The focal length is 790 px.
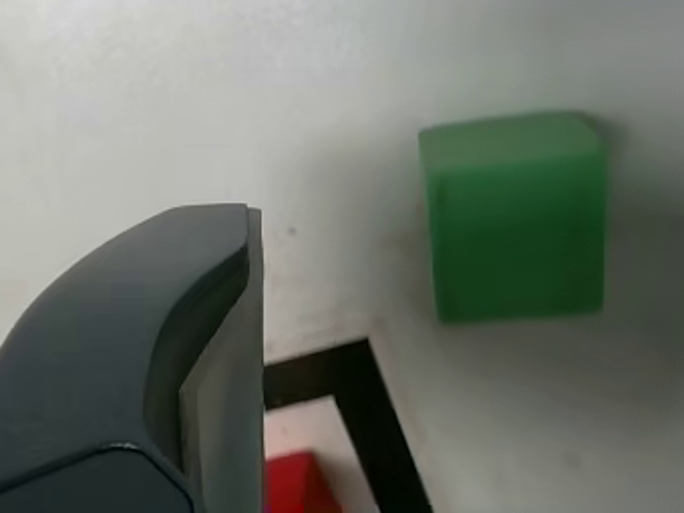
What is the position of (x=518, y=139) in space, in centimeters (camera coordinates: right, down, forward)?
(4.2, -2.8, 20.1)

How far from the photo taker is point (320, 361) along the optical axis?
0.831ft

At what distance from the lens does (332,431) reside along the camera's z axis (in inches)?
10.40

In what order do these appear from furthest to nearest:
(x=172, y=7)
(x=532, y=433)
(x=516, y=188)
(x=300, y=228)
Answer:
(x=532, y=433), (x=300, y=228), (x=172, y=7), (x=516, y=188)

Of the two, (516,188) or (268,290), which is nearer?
(516,188)

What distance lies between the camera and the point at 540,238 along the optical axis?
19.4 cm

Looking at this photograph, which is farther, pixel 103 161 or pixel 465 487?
pixel 465 487

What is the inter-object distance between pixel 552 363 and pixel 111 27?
164mm

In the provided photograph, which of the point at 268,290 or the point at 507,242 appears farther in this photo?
the point at 268,290

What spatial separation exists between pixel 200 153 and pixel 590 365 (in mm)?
135

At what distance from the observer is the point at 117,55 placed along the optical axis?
215 mm

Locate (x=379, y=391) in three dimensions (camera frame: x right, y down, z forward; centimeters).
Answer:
(1.2, 4.4, 25.7)

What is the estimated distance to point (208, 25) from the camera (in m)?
0.212

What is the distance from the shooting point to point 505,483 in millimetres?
271

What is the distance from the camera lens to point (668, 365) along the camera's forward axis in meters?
0.250

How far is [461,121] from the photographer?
222mm

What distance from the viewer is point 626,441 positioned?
262 mm

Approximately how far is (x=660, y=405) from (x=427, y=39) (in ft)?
0.444

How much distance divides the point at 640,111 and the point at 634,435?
104 millimetres

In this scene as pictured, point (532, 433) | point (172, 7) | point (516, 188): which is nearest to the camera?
point (516, 188)

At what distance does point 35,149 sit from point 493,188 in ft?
0.434

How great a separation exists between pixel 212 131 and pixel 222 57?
0.021m

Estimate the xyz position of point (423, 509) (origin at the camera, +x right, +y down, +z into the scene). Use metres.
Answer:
(0.028, 0.089, 0.276)
